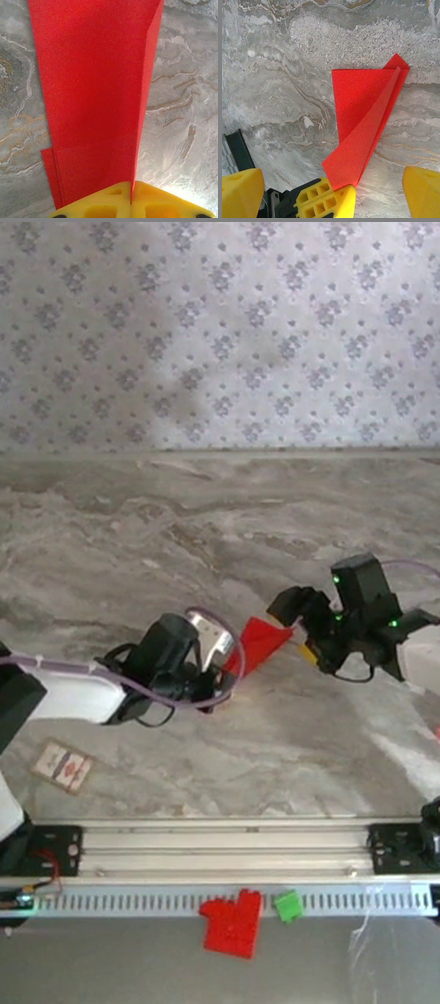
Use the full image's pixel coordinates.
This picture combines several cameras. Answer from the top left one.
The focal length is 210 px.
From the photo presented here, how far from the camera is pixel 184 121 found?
132 mm

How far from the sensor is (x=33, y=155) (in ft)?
0.319

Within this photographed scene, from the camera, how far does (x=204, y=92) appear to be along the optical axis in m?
0.145

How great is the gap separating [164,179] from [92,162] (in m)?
0.044

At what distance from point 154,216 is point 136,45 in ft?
0.320

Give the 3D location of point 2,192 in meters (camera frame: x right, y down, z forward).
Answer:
(-0.044, 0.035, 0.089)

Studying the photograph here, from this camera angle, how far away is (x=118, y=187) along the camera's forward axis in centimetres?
8.2

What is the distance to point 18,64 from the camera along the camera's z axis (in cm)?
10.7

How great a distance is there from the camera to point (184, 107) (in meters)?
0.135

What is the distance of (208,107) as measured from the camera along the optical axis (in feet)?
0.469

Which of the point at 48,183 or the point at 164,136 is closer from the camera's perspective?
the point at 48,183

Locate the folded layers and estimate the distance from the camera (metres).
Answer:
(91, 88), 0.114 metres

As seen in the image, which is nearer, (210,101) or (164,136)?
(164,136)

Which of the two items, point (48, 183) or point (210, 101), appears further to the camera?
point (210, 101)

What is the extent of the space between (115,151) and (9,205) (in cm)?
5.3

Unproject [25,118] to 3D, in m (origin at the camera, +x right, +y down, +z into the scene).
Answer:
(-0.039, 0.005, 0.101)

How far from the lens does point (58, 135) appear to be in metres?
0.103

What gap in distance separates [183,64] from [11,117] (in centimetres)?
11.4
